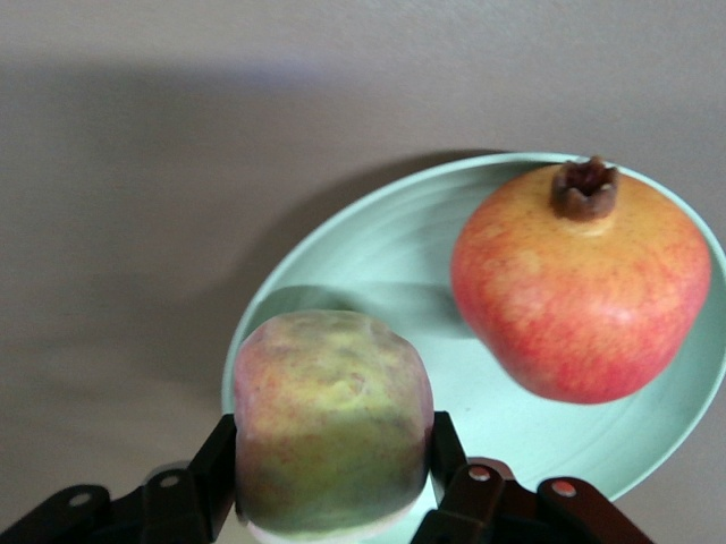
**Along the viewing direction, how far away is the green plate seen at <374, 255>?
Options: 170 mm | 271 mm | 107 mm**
170 mm

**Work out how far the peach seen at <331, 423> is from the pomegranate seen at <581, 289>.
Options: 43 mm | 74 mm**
74 mm

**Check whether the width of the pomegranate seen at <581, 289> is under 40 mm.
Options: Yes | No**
No

